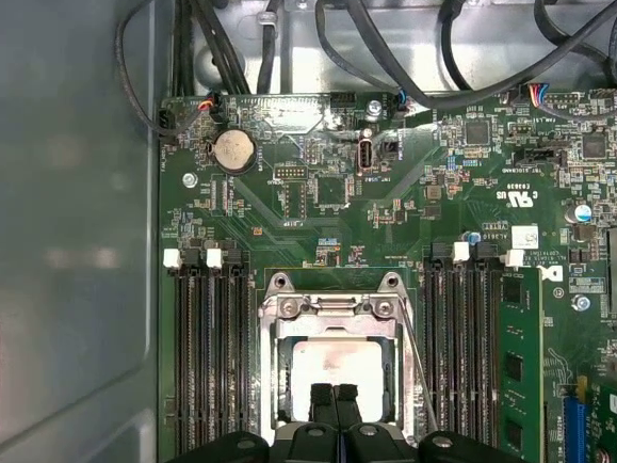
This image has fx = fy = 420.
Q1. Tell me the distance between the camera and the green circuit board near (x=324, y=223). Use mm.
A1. 213 mm

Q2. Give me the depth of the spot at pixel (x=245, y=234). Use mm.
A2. 214 mm

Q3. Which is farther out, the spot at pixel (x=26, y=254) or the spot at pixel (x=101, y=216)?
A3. The spot at pixel (x=101, y=216)

